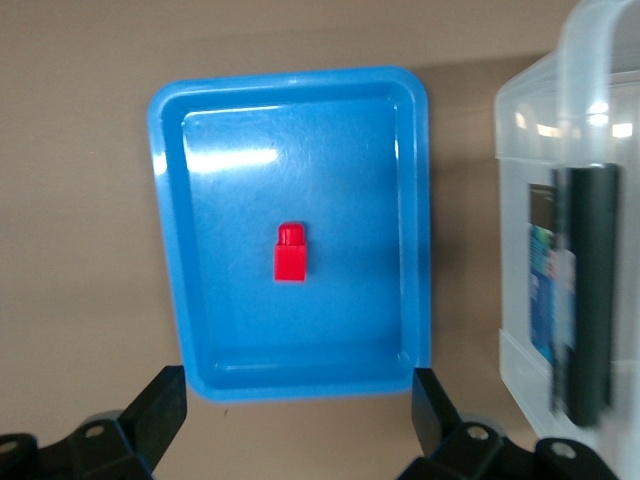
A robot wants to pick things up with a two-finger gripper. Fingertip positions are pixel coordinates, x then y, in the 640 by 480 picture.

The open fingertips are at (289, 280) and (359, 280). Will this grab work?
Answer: No

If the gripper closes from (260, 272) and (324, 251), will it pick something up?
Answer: Yes

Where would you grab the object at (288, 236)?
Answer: [[266, 248], [316, 248]]

